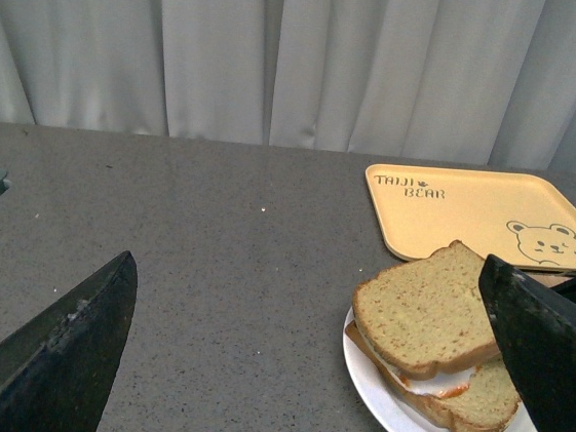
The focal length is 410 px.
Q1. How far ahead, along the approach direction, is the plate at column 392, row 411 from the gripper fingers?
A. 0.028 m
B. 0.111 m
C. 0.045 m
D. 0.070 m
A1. B

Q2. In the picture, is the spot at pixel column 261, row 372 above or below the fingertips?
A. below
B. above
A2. A

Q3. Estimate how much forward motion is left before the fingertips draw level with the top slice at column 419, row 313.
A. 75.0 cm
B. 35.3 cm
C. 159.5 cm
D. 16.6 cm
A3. D

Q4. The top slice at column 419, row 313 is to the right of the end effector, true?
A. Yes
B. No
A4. A

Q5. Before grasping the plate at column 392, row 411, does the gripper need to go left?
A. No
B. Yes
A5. A

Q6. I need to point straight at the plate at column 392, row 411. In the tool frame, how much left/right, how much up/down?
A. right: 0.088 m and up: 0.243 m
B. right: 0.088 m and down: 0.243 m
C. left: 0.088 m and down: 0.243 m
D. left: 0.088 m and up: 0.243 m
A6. B

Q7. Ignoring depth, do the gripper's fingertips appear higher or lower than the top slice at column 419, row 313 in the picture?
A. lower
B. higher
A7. B

